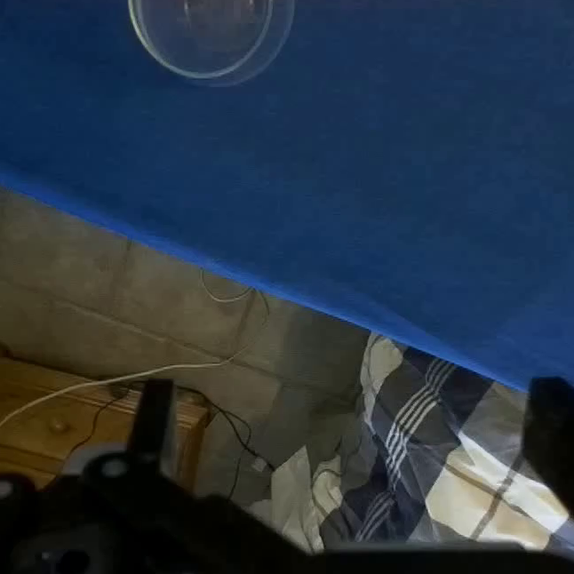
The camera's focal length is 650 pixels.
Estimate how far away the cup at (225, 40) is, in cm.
41.6
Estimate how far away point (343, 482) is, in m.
1.218
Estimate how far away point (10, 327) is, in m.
1.782
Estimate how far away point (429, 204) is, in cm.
46.4
